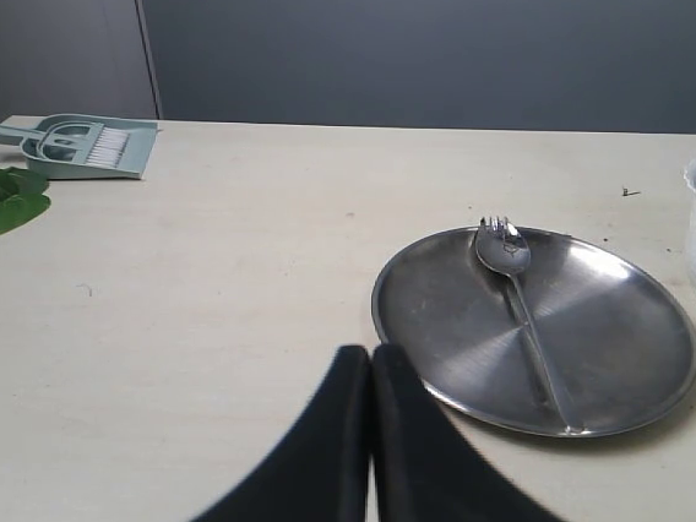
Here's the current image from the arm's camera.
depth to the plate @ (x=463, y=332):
40.0 cm.
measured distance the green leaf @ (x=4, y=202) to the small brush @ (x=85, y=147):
10.1 cm.
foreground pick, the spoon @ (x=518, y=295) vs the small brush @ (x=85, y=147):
The spoon.
